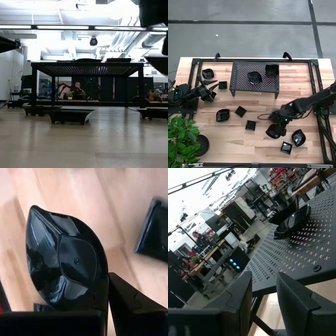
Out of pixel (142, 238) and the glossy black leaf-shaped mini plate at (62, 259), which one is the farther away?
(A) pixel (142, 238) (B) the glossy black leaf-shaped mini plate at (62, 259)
A
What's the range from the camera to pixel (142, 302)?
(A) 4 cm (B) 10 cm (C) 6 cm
C
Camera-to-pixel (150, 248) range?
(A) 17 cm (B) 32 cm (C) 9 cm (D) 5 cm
A
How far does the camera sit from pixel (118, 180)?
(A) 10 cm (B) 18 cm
B
